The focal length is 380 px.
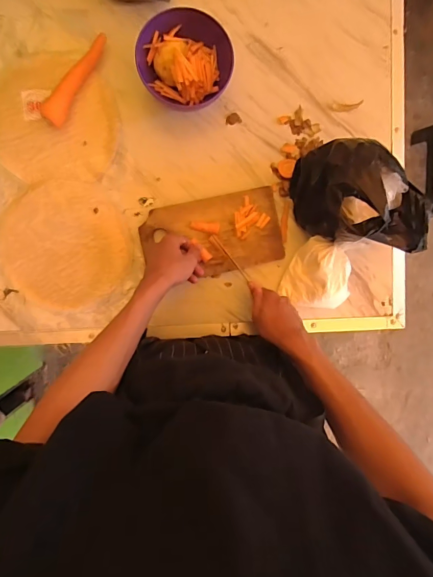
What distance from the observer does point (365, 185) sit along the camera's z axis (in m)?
0.508

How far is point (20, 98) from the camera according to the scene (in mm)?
633

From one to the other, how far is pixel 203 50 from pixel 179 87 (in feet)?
0.239

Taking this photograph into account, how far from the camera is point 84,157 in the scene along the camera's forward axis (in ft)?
2.113

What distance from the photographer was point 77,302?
66.0 centimetres

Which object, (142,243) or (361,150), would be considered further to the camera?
(142,243)

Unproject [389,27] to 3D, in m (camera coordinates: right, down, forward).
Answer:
(0.318, -0.479, 0.693)

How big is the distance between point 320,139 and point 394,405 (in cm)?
121.6

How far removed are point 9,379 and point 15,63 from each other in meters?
0.693

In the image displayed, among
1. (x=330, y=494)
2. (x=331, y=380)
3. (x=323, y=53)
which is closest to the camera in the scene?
(x=330, y=494)

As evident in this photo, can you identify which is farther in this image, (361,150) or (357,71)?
(357,71)

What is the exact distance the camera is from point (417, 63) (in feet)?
4.704

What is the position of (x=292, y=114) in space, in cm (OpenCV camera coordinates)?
(13.7, -31.5, 68.3)

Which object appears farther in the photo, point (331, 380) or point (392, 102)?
point (392, 102)

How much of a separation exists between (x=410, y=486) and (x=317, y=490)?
0.576 feet

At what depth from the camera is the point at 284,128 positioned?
68.3cm

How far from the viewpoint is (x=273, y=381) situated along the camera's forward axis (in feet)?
1.506

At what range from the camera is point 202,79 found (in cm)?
62.3

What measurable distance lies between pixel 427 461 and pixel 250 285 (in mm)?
1374

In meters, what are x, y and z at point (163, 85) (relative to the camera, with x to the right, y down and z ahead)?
(-0.090, -0.342, 0.636)

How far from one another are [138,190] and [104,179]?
0.194ft

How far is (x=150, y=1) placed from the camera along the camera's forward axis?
2.101 feet

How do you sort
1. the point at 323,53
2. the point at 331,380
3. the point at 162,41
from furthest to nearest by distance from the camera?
1. the point at 323,53
2. the point at 162,41
3. the point at 331,380
